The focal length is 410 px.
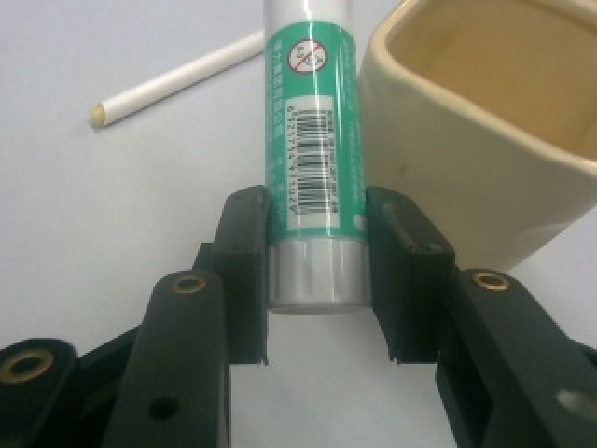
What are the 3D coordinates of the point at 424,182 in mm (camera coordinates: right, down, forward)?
(41, -14, 133)

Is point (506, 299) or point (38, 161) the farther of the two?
point (38, 161)

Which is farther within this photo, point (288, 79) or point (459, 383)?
point (288, 79)

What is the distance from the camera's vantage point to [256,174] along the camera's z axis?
22.6cm

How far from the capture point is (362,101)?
0.396 feet

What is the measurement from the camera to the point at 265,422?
0.164 metres

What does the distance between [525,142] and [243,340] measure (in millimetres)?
85

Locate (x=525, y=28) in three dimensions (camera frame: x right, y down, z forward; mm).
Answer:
(86, -74, 155)

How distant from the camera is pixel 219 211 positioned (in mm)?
212

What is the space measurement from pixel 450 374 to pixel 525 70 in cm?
13.9

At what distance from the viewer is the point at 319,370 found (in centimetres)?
17.6

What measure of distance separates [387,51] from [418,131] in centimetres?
2.5

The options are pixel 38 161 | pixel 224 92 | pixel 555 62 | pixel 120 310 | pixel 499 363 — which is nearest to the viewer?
pixel 499 363

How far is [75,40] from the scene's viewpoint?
269 millimetres

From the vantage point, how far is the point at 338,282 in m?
0.091

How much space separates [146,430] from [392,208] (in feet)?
0.220

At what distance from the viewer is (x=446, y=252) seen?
3.00 inches

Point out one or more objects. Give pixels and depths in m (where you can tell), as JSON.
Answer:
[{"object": "cup", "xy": [508, 120]}, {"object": "glue stick", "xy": [314, 140], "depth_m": 0.100}]
